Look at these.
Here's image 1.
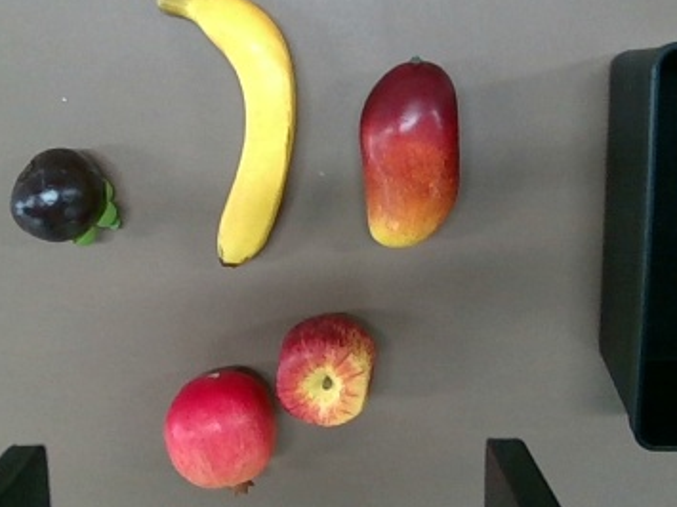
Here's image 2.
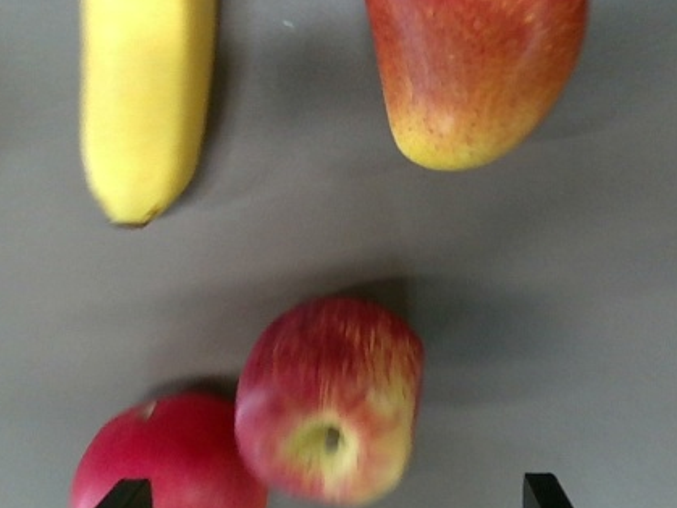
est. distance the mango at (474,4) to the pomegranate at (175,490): 20 centimeters
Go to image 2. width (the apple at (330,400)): 6 centimeters
